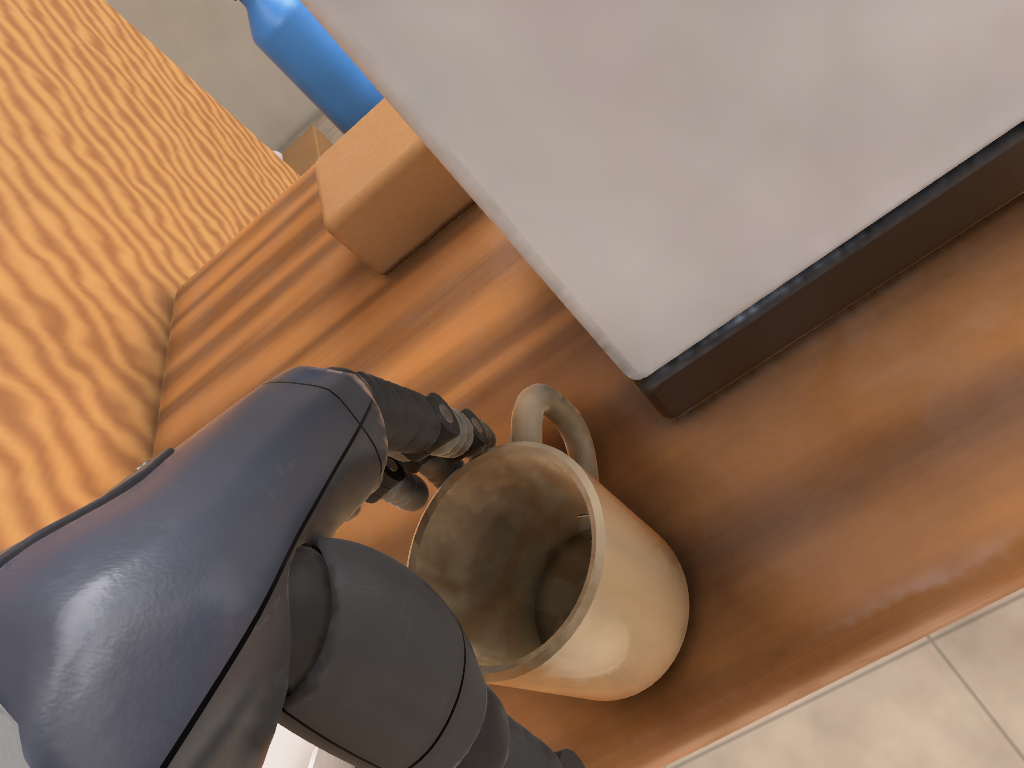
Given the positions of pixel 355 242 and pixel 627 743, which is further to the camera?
pixel 355 242

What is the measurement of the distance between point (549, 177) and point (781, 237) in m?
0.087

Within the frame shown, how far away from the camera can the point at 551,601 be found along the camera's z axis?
24.0cm

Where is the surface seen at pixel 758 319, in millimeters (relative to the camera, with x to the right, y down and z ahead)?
(89, -23, 221)

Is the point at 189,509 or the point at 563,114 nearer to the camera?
the point at 189,509

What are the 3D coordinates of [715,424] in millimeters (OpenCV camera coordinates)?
(81, 16, 243)

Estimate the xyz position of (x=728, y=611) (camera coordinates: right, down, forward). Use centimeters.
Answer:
(7.4, 7.8, 20.8)

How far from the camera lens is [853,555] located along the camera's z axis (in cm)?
19.6

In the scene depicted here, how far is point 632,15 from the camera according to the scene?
5.32 inches

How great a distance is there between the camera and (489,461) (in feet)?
0.653

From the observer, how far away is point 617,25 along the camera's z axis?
0.136 metres

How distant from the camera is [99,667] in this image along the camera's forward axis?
6.3 centimetres

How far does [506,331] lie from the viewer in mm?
339

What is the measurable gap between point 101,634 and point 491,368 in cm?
27.0

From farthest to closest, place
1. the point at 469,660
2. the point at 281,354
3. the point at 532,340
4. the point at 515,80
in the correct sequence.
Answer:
the point at 281,354 > the point at 532,340 > the point at 515,80 > the point at 469,660

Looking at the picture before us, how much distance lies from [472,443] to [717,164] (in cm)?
11.2

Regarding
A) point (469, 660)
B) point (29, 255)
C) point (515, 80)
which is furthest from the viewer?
point (29, 255)

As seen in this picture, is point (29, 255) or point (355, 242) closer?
point (355, 242)

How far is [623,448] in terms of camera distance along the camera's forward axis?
262 mm

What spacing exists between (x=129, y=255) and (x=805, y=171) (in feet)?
2.268

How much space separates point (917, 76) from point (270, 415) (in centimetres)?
19.0

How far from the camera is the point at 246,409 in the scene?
0.114m

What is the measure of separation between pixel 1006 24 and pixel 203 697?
23.6cm
